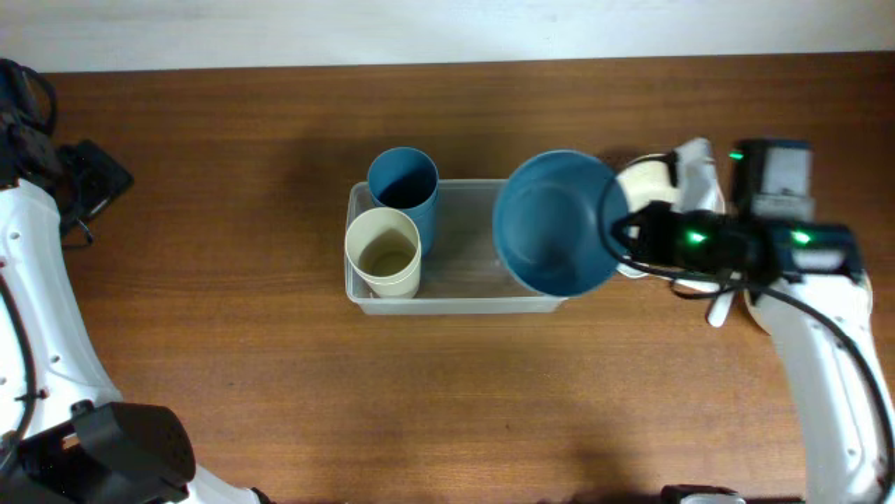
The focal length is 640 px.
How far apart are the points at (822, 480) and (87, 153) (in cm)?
72.4
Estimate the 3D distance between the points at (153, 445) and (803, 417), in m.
0.467
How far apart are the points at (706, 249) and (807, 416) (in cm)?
20.3
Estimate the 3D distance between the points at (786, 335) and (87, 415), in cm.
50.2
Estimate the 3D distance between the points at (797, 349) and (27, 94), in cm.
66.5
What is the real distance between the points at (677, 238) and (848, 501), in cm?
30.1
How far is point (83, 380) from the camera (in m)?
0.420
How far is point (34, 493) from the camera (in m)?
0.411
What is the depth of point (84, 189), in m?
0.639
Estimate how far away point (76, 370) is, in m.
0.422
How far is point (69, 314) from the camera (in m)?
0.451
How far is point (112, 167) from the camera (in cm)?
67.0
